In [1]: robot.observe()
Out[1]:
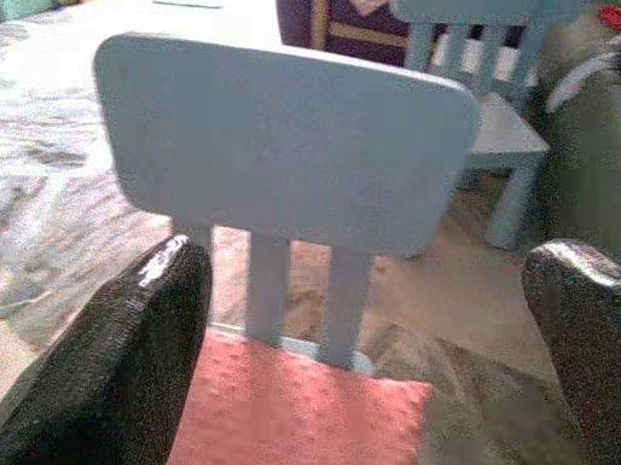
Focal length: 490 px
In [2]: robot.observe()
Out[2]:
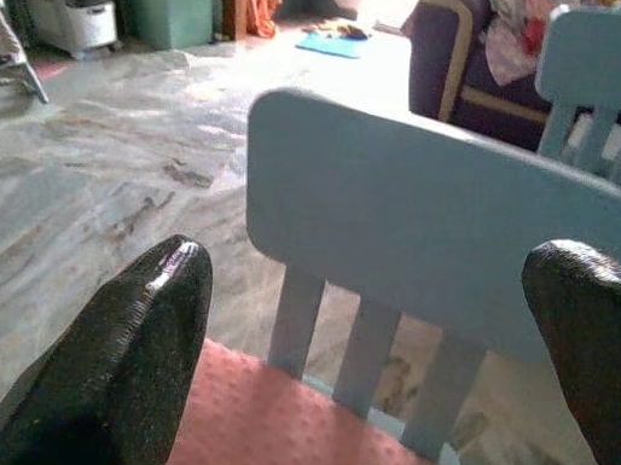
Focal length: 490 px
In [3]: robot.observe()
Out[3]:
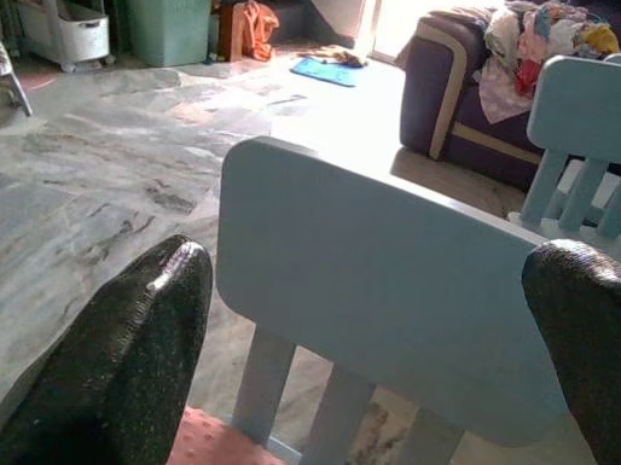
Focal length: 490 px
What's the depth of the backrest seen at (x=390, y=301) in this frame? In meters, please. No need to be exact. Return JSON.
{"result_m": 0.44}
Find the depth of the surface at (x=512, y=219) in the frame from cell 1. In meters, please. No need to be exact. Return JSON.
{"result_m": 1.16}
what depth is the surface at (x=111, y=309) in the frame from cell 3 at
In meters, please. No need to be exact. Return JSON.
{"result_m": 0.07}
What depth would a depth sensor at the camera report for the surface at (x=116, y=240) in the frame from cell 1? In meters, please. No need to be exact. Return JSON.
{"result_m": 1.18}
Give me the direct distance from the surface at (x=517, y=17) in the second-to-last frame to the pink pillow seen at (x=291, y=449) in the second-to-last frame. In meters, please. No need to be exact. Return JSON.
{"result_m": 1.72}
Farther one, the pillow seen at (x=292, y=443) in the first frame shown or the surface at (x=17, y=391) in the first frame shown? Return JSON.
{"result": "pillow seen at (x=292, y=443) in the first frame shown"}
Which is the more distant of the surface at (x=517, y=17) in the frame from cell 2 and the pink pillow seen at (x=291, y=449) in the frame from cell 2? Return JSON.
{"result": "surface at (x=517, y=17) in the frame from cell 2"}
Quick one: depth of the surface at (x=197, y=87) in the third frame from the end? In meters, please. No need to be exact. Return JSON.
{"result_m": 0.46}
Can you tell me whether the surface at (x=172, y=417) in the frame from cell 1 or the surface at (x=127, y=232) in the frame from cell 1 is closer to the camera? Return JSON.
{"result": "surface at (x=172, y=417) in the frame from cell 1"}
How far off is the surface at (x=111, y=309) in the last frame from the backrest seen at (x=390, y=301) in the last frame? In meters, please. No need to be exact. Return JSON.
{"result_m": 0.38}
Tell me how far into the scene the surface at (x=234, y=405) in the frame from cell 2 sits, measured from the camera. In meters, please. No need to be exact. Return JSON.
{"result_m": 0.51}
